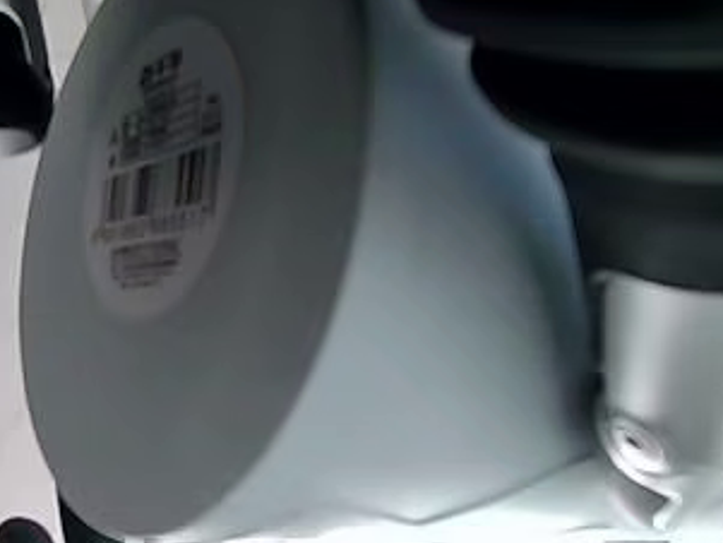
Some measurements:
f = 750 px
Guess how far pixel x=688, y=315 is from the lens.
7.3 cm.

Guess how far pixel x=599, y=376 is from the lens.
8.8 cm.

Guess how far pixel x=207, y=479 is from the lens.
7.5 cm.

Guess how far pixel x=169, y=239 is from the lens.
8.7 cm.

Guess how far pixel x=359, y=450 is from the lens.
7.5 cm.

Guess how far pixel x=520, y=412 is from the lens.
8.4 cm.

